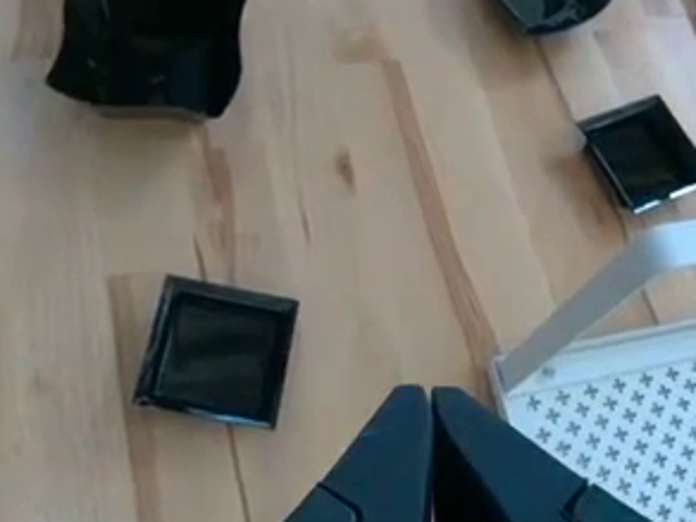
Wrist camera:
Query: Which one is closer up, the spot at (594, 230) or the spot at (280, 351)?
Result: the spot at (280, 351)
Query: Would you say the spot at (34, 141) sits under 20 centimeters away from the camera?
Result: no
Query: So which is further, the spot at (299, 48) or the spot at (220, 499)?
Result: the spot at (299, 48)
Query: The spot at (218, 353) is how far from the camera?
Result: about 35 centimeters
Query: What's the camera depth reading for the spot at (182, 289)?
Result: about 36 centimeters
